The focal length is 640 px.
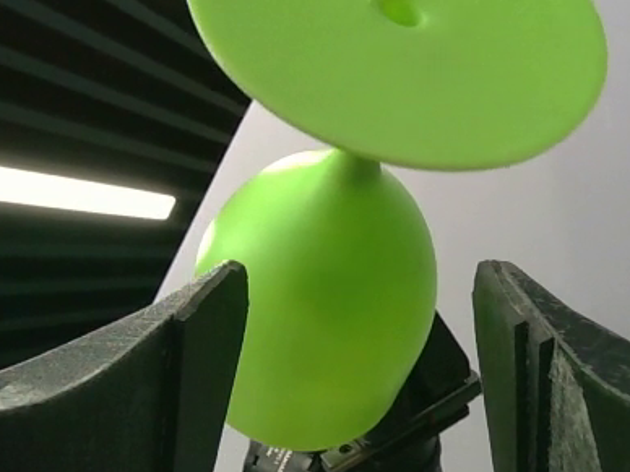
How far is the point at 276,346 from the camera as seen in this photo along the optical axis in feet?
0.596

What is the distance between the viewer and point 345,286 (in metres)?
0.175

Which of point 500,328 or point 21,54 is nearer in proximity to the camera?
point 500,328

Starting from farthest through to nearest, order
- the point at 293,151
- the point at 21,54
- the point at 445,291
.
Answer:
the point at 21,54 → the point at 293,151 → the point at 445,291

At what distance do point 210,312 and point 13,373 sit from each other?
39 mm

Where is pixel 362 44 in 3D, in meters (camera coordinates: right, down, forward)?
(0.008, -0.033, 0.110)

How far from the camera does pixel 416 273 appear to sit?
0.186 meters

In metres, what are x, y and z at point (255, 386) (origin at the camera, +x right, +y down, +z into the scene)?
(-0.017, 0.044, 0.191)

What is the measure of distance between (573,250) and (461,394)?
0.449 m

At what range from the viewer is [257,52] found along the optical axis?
0.339ft

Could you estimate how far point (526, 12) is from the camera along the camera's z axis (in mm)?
123

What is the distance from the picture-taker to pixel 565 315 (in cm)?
10.2

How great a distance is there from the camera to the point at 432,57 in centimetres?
11.2

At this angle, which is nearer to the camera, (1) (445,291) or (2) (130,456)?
(2) (130,456)

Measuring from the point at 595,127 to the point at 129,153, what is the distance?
84.36 inches

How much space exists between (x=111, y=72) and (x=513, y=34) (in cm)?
231.2

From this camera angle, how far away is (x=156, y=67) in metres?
2.340

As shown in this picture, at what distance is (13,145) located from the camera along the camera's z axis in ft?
6.896

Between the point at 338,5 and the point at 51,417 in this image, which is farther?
the point at 338,5

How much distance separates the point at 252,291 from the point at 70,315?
8.765ft

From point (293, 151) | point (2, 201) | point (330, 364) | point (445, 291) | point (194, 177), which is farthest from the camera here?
point (194, 177)

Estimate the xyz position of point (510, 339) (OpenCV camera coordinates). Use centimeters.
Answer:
(3.3, 1.8, 10.7)
